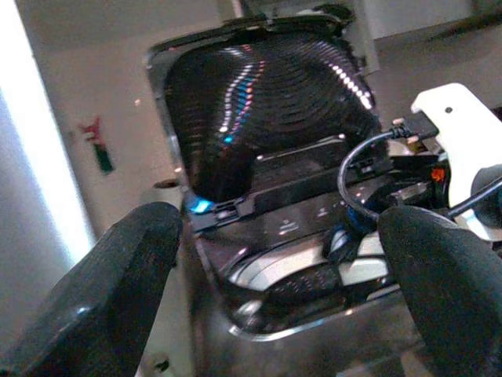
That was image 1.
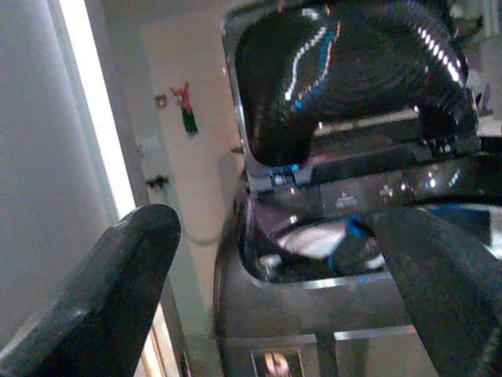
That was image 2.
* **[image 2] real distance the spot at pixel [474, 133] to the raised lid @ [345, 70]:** 29 cm
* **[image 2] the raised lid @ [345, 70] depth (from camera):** 58 cm
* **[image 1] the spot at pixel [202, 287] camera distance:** 35 cm
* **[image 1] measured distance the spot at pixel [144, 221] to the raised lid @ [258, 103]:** 56 cm
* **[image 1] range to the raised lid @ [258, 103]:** 61 cm
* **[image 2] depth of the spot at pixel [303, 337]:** 30 cm
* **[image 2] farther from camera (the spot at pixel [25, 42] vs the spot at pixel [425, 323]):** The spot at pixel [25, 42]
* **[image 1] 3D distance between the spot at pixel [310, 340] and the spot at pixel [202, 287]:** 13 cm
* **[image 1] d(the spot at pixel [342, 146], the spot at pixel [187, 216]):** 36 cm
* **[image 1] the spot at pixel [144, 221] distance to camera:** 8 cm
